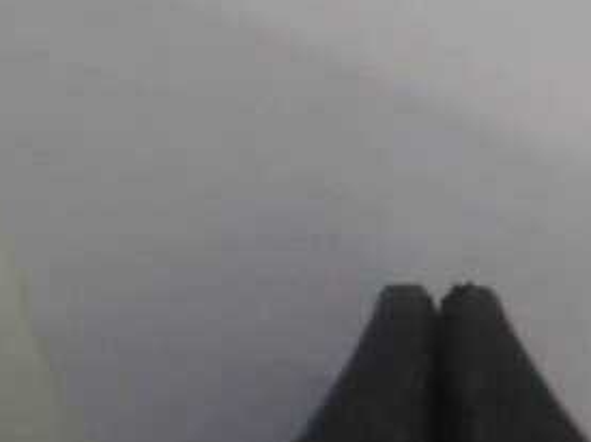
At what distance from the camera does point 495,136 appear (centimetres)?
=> 14.4 centimetres
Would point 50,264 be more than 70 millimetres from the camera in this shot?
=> yes
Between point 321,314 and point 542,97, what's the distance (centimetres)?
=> 4.4 centimetres
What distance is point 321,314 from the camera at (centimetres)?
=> 13.7 centimetres
